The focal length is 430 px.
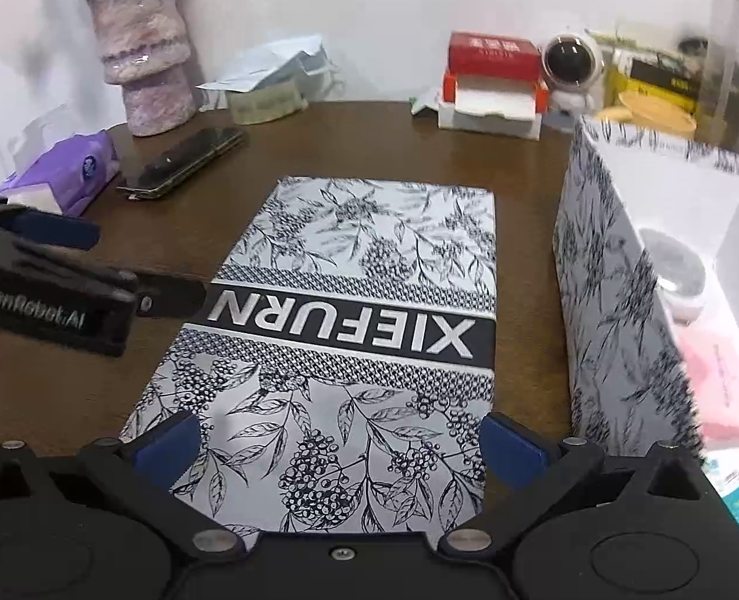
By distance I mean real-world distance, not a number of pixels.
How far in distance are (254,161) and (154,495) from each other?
1.380 feet

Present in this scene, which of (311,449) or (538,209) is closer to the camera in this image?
(311,449)

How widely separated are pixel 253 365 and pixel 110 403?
11.3 centimetres

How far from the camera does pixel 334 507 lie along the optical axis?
14.6 centimetres

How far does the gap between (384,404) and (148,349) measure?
0.169m

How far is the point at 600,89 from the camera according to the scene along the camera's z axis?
436mm

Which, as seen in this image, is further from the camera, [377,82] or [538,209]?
[377,82]

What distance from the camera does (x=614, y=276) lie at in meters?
0.169

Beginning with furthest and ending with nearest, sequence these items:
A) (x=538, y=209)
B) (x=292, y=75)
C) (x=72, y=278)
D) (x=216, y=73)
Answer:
1. (x=216, y=73)
2. (x=292, y=75)
3. (x=538, y=209)
4. (x=72, y=278)

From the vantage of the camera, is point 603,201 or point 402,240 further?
point 402,240

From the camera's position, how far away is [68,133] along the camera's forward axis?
403 mm

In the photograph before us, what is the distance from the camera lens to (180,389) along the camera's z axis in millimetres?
185

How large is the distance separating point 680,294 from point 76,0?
887mm

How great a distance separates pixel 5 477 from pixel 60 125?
50.3 centimetres

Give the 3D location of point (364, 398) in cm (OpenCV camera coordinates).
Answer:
(-0.2, 4.2, 18.0)

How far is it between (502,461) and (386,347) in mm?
95

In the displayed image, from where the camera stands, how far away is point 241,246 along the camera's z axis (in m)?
0.261

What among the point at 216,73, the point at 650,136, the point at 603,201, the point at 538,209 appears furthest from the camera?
the point at 216,73

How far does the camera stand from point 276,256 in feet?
0.825

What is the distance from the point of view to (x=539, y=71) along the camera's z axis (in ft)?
1.332

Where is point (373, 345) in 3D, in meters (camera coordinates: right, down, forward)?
(0.002, 0.021, 0.200)

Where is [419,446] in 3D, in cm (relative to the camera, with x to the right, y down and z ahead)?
(2.0, 5.7, 16.3)

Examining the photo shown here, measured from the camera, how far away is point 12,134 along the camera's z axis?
67.5cm
